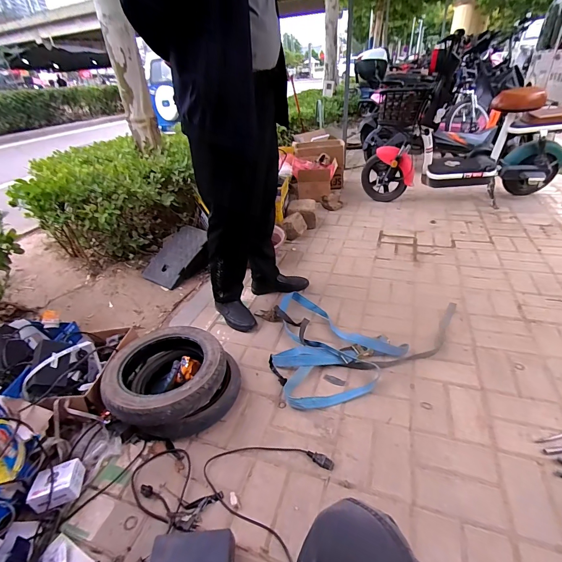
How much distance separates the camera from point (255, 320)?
4.319 ft

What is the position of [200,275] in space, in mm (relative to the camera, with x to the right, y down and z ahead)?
(-420, -29, 1701)

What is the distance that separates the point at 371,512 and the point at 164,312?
4.129ft

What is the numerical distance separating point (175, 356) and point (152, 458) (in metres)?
0.324

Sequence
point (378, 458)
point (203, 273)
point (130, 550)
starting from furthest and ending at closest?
point (203, 273) > point (378, 458) > point (130, 550)

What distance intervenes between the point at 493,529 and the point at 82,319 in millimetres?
1535

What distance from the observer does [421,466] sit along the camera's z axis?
0.830 m

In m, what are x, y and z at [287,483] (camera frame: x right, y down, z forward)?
(0.016, 0.504, 0.815)

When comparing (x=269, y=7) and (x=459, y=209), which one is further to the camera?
(x=459, y=209)

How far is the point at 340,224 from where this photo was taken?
207.1 cm

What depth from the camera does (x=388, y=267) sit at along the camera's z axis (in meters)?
1.649

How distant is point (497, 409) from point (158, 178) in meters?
1.737

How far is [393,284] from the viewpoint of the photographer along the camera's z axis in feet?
5.002

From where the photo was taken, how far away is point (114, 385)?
90.4 centimetres

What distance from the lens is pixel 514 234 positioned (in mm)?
1836

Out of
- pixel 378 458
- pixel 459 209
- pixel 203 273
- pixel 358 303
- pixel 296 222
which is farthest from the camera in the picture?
pixel 459 209

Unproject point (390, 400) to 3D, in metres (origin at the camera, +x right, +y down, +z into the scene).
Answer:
(0.333, 0.364, 0.994)

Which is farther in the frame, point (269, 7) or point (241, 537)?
point (269, 7)

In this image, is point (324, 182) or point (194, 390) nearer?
point (194, 390)

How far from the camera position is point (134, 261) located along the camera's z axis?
171.5 centimetres

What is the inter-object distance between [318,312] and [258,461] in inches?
25.77

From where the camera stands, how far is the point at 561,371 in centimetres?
103.7

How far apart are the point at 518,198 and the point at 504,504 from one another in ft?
7.187
